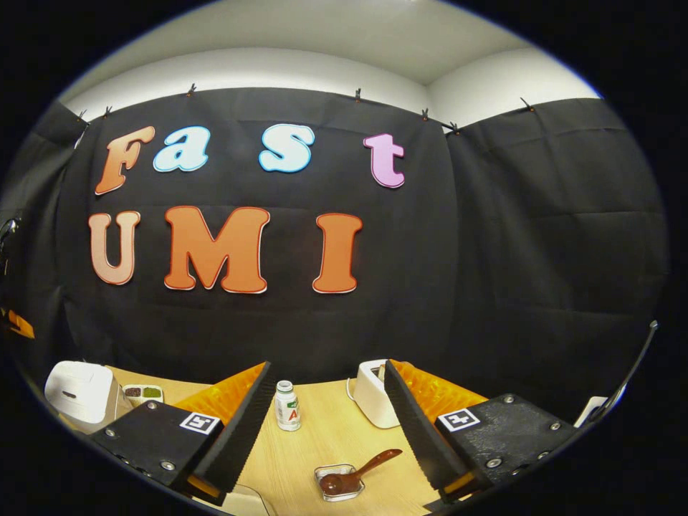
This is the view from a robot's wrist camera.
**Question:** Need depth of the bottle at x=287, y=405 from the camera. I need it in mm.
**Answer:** 417 mm

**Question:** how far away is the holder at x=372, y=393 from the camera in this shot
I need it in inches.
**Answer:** 19.9 in

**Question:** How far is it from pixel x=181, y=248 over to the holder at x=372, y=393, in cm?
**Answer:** 76.5 cm

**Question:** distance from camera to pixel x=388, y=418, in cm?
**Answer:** 43.5 cm

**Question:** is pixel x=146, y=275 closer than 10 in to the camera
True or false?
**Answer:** false

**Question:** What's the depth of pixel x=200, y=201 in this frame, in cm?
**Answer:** 64.0 cm

